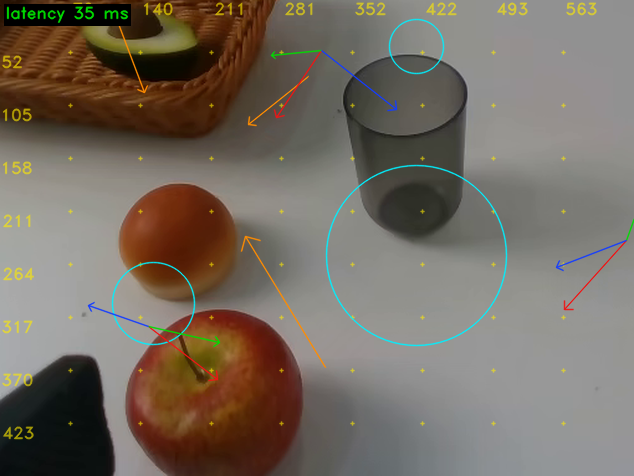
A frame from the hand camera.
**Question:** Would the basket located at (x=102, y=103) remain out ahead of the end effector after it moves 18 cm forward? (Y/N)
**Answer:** Y.

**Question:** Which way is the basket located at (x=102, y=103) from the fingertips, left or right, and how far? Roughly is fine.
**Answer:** 18 cm left.

